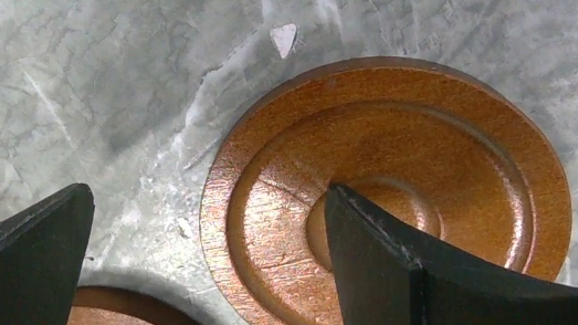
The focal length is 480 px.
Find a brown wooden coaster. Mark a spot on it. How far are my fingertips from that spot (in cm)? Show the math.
Where the fingertips would meet: at (205, 194), depth ≈ 14.9 cm
Brown wooden coaster: at (386, 125), depth ≈ 14.0 cm
Forward = object depth - fingertip depth = 14.0 - 14.9 = -0.9 cm
Right of the fingertips ≈ 5.3 cm
Down from the fingertips ≈ -2.1 cm
Distance = √(forward² + right² + down²) = √((-0.9)² + 5.3² + (-2.1)²) = 5.8 cm
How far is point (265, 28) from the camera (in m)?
0.138
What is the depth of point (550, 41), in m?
0.128
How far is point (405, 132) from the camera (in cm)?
14.0
